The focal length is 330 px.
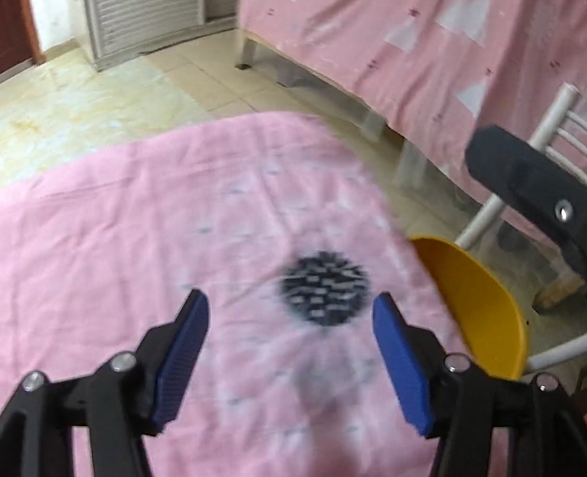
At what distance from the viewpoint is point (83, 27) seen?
1327mm

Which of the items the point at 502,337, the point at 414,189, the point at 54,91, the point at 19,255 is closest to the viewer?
the point at 19,255

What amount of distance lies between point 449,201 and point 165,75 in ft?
5.214

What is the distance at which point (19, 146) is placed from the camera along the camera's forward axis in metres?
1.157

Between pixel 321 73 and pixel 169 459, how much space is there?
4.700ft

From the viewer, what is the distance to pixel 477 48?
83.0 cm

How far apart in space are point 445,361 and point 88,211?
0.225 m

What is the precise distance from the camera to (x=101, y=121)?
4.284 feet

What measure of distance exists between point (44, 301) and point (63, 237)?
0.155 ft

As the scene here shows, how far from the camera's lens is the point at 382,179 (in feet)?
4.320

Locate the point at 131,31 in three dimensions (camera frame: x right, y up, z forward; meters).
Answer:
(-0.970, 1.223, 1.496)

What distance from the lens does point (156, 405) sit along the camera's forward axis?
67 mm

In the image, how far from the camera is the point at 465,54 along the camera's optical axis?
0.865 meters

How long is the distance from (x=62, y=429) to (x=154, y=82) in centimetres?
183.3

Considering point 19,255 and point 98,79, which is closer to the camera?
point 19,255

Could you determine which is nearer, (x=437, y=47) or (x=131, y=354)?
(x=131, y=354)

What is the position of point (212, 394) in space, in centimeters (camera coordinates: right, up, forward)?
(-4.1, -8.1, 15.4)

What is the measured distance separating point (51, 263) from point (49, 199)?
2.18 inches

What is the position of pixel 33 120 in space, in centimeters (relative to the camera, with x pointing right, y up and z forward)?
(-138.8, 60.7, 126.0)

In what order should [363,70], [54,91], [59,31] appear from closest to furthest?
[363,70] → [54,91] → [59,31]

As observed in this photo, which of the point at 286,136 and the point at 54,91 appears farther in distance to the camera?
the point at 54,91

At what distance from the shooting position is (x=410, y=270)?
8.32 inches

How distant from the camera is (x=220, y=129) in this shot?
25.4 cm
